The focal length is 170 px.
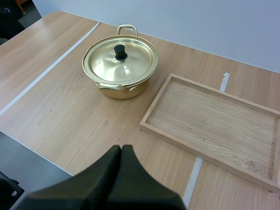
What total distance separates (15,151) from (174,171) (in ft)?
3.96

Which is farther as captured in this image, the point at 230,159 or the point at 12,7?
the point at 12,7

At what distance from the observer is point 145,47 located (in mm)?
405

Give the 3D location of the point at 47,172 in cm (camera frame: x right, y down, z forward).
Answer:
(-56.9, 40.2, 102.3)

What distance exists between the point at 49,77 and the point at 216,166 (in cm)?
45.6

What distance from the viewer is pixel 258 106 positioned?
359 mm

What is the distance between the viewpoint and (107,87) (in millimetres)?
314

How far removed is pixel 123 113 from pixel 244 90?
0.30 metres

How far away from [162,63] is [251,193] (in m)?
0.35

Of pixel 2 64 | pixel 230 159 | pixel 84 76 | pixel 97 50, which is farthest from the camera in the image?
pixel 2 64

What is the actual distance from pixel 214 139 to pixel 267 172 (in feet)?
0.33

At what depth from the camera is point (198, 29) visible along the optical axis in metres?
0.45

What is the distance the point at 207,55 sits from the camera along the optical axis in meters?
0.48

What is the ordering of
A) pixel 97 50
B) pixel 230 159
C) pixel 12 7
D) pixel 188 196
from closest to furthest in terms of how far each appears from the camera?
pixel 188 196 → pixel 230 159 → pixel 97 50 → pixel 12 7

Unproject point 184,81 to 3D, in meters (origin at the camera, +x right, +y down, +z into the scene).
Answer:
(0.104, -0.059, 0.407)

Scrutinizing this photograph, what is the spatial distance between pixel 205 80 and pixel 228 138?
0.16 m

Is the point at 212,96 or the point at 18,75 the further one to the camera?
the point at 18,75

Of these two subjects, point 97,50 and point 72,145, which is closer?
point 72,145

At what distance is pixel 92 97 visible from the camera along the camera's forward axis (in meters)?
0.41

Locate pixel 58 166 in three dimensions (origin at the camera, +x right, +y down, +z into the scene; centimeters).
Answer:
(-15.8, 11.6, 32.5)

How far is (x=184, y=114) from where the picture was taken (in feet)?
1.22

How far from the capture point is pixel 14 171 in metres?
1.04

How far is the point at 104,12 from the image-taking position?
56.0 centimetres
